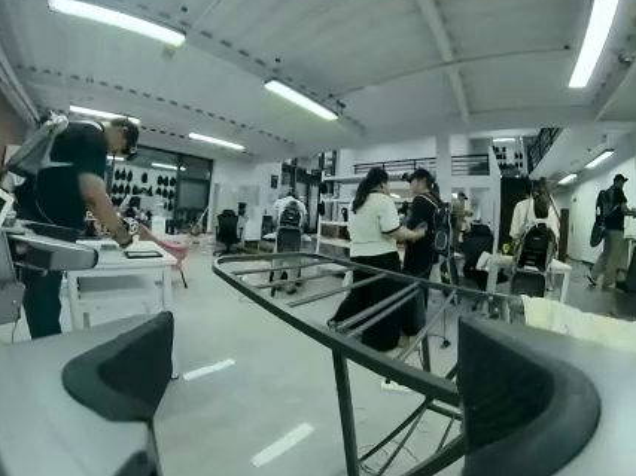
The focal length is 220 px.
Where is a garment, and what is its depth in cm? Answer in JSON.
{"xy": [376, 217], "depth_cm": 165.3}
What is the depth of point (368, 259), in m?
1.725
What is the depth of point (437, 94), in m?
2.802
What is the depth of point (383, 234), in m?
1.669
